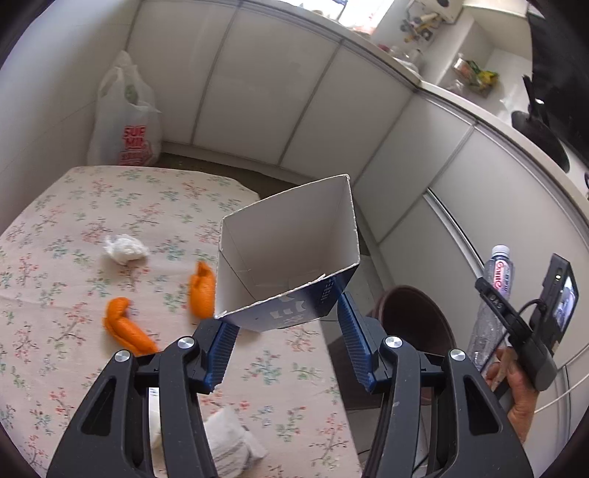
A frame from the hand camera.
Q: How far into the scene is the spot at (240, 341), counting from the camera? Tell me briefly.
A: Maybe 26.5 centimetres.
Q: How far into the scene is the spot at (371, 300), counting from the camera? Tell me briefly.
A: Maybe 79.9 centimetres.
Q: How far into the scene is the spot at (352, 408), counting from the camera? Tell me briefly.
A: Maybe 41.0 centimetres.
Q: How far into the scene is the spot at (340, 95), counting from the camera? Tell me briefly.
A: Maybe 75.9 centimetres.
